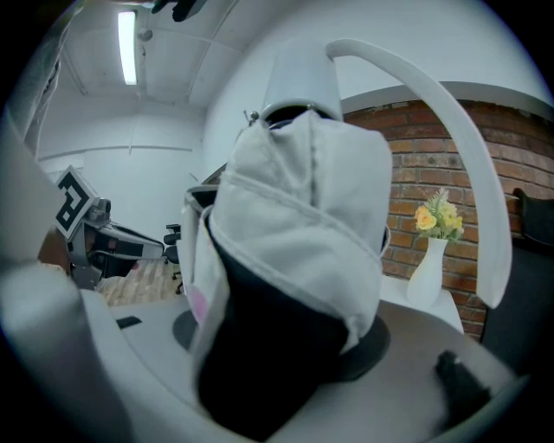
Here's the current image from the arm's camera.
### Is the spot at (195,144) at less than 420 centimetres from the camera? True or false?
True

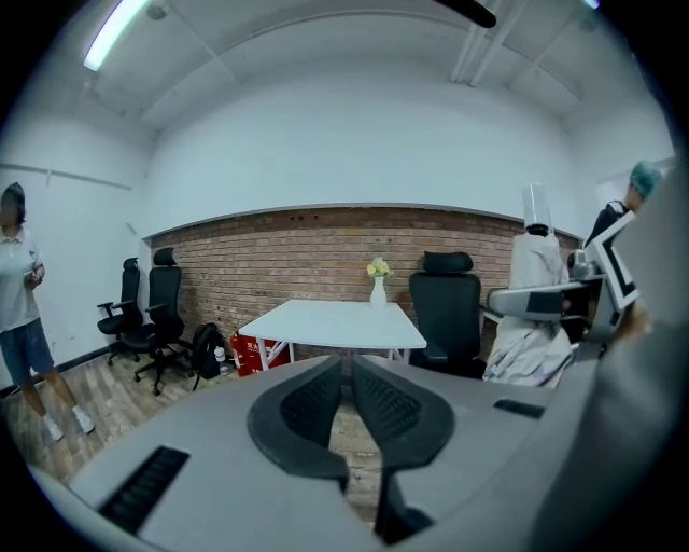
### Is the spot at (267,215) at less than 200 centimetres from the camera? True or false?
True

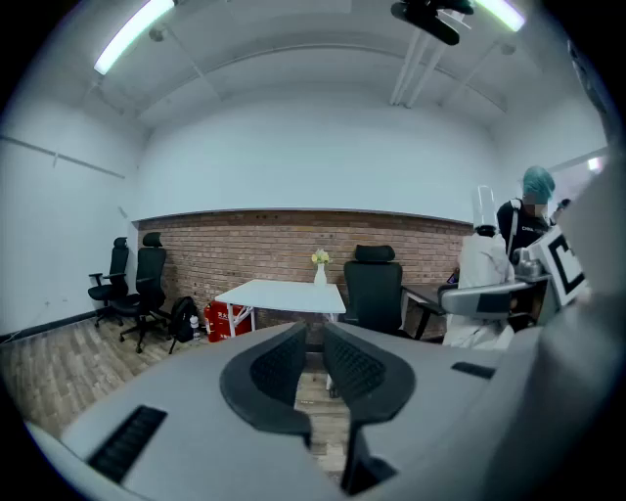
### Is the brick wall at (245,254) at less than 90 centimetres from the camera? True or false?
False

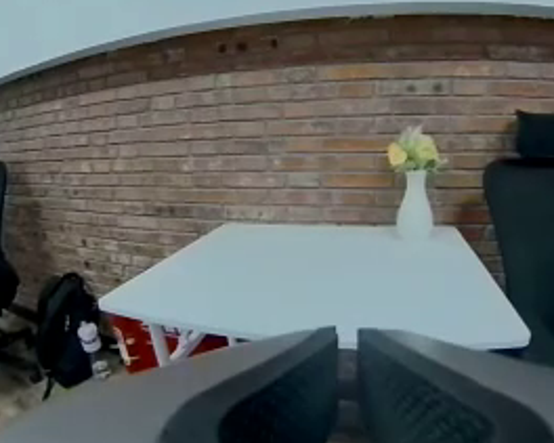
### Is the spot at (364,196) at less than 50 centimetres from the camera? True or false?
False

